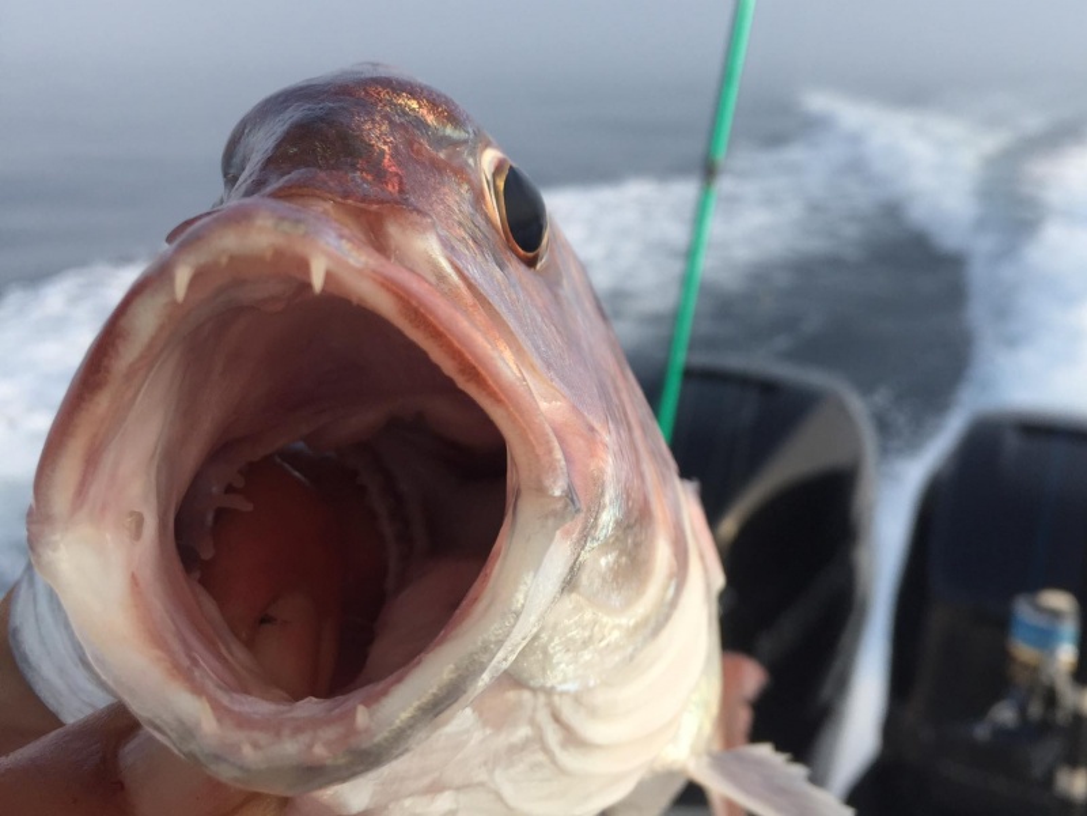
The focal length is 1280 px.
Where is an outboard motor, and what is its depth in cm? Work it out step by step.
Pixel: (786, 535)
Edge pixels: (761, 367), (822, 779)
Span in the image = sqrt((822 - 761)^2 + (779 - 367)^2) = 416 px
Physical span: about 55.0 cm
Distance from the camera = focal length * physical span / span in the image = 1280 * 55.0 / 416 = 169.2 cm
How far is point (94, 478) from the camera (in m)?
0.49
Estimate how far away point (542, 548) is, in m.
0.51
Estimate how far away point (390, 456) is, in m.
0.74
